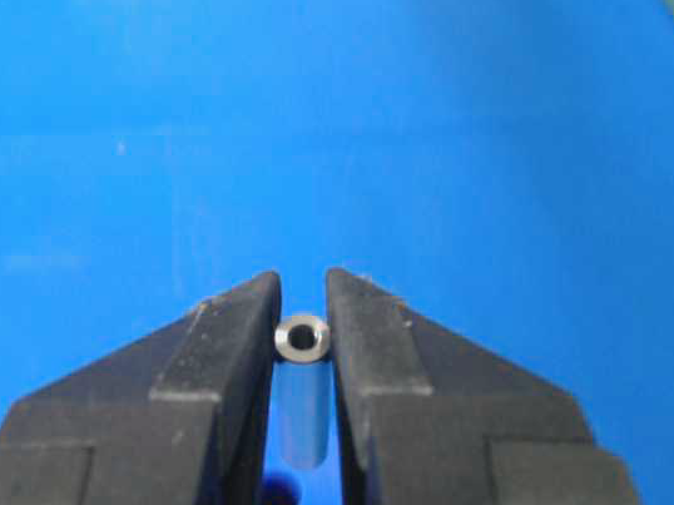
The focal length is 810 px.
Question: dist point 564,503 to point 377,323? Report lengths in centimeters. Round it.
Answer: around 5 cm

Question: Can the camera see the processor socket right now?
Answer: no

